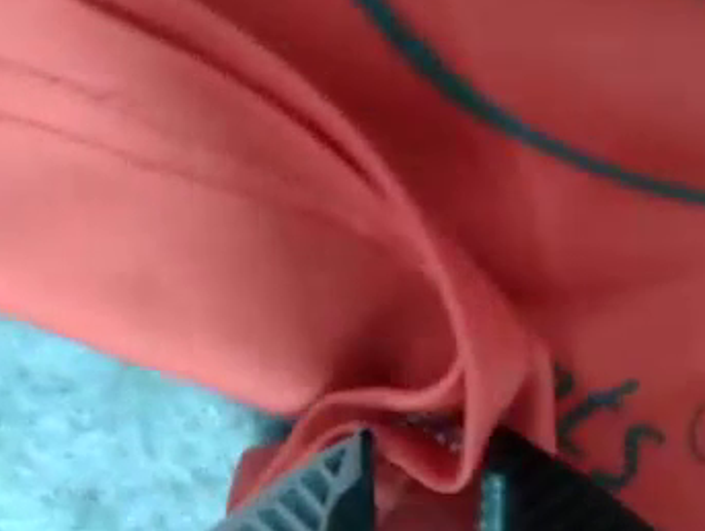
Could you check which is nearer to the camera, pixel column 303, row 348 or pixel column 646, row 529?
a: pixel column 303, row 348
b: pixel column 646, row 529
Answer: b: pixel column 646, row 529
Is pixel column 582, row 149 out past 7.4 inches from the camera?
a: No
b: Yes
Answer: a: No
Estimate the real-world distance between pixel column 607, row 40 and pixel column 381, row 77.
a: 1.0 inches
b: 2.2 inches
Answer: a: 1.0 inches
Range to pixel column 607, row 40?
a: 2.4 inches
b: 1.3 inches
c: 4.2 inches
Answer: c: 4.2 inches
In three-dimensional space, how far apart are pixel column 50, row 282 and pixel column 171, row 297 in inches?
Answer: 0.6 inches
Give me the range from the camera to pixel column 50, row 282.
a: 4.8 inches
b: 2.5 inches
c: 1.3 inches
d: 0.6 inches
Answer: a: 4.8 inches
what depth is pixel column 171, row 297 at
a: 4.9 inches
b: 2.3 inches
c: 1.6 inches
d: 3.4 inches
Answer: a: 4.9 inches
